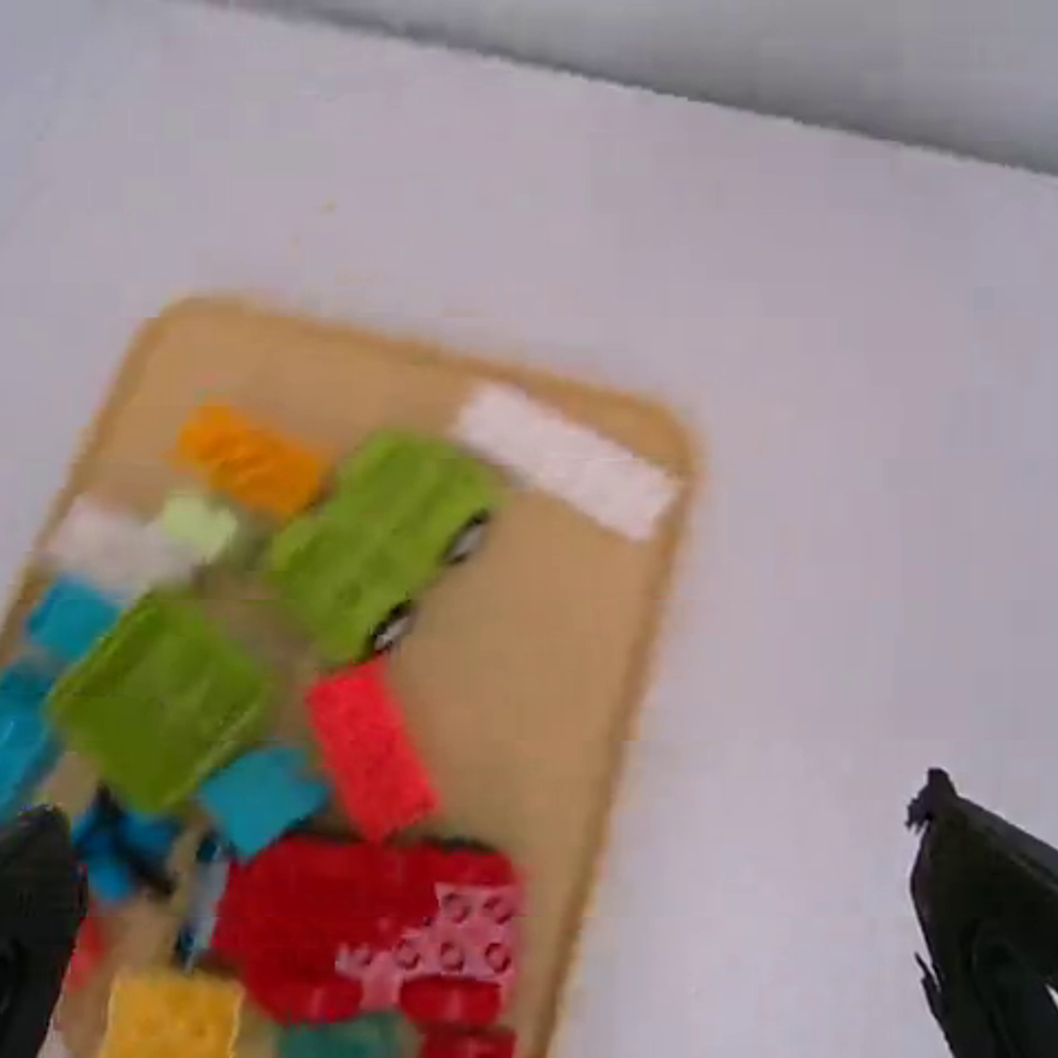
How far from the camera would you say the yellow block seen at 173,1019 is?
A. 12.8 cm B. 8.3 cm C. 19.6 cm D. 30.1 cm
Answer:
D
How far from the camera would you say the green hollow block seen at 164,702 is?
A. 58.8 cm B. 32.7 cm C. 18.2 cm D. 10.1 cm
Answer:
B
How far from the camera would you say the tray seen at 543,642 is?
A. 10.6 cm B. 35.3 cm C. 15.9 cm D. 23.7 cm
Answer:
B
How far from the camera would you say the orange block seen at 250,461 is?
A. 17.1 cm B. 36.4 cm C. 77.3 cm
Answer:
B
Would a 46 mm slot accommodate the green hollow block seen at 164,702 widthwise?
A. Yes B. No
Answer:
B
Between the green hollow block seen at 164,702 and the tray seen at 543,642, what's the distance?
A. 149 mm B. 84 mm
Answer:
A
